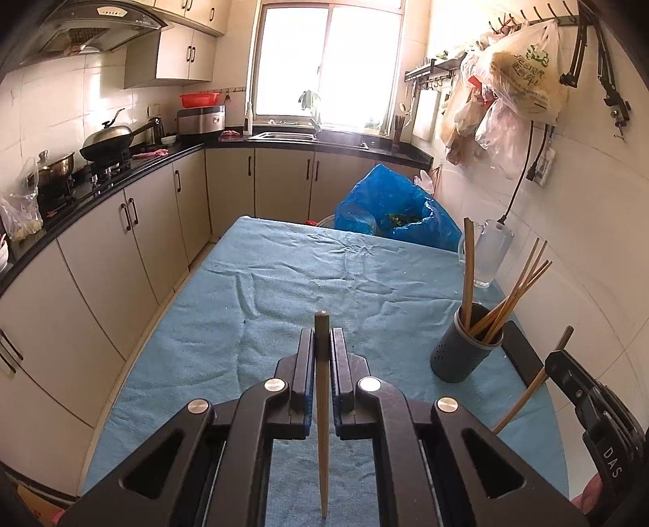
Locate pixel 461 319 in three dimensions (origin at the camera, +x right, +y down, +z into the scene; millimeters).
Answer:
(194, 67, 303)

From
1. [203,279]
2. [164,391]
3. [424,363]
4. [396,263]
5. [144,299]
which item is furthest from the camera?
[144,299]

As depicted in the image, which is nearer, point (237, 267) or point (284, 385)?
point (284, 385)

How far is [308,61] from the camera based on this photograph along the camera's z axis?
1.463 m

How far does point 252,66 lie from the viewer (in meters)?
1.443

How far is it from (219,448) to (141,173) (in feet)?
3.961

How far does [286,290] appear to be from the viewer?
0.436 m

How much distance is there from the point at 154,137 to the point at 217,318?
1.655 meters

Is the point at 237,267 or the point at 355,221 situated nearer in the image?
the point at 237,267

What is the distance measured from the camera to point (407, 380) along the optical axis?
31.7cm

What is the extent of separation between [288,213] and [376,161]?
658mm

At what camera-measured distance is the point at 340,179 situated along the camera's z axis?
4.732 ft

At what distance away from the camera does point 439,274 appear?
539 millimetres

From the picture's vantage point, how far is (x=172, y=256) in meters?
1.265

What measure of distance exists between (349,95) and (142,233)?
69.19 inches

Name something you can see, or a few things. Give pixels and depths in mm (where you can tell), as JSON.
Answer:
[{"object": "blue cloth", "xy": [325, 284], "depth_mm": 463}, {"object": "blue plastic bag", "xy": [390, 215], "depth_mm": 883}, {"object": "dark grey holder", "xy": [467, 349], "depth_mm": 272}, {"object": "wooden chopstick", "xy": [323, 389]}]

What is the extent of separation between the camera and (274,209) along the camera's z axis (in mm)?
1598

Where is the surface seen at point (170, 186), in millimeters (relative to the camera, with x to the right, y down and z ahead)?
(-808, -453, 1090)
